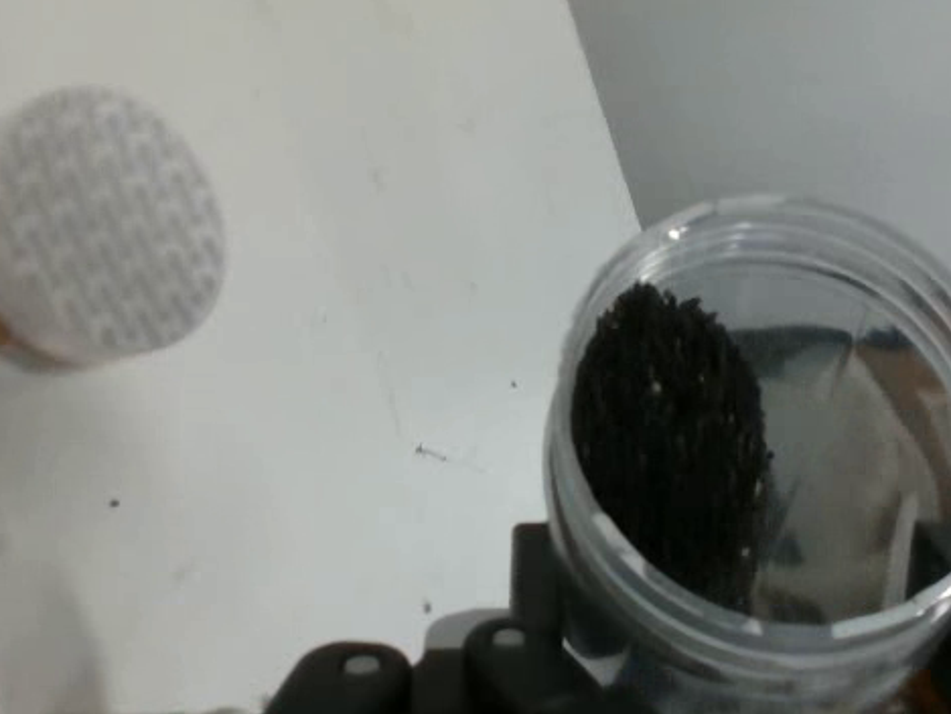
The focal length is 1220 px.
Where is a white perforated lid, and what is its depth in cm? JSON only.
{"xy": [88, 220], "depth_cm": 28.4}
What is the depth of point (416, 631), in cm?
53.2
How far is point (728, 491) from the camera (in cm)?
18.6
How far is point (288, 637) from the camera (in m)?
0.473
